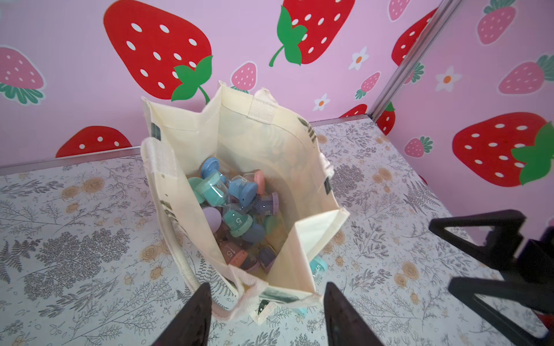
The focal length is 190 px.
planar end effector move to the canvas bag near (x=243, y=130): Left 4 cm, up 1 cm
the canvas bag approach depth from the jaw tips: 25 cm
